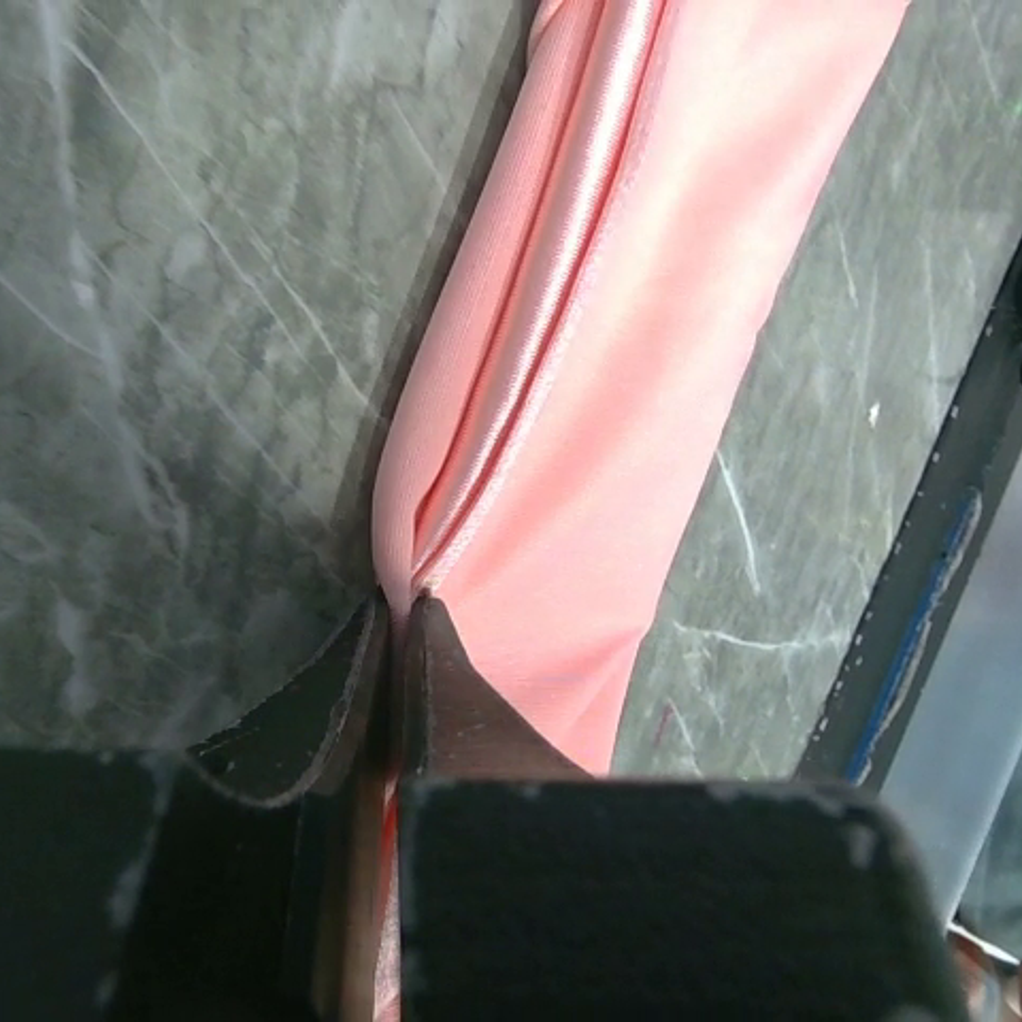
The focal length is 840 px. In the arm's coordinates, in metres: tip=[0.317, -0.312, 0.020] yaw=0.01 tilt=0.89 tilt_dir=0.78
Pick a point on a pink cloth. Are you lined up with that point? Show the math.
Pink cloth: pixel (680, 126)
Spot straight below the gripper: (379, 602)
Error right in the image ≈ 0.066 m
Error up in the image ≈ 0.085 m
Image right, in the arm's axes = (cos(yaw), sin(yaw)) = (cos(0.01), sin(0.01)) = (1.000, 0.010)
Image up, in the arm's axes = (-sin(yaw), cos(yaw)) = (-0.010, 1.000)
Move = error right · image right + error up · image up = 0.066 · (1.000, 0.010) + 0.085 · (-0.010, 1.000) = (0.065, 0.086) m
Target = tip + move = (0.317, -0.312) + (0.065, 0.086) = (0.382, -0.226) m
Length of the move = √(0.065² + 0.086²) = 0.108 m
Lined up (within 0.02 m)? 0.108 ≥ 0.02, so no
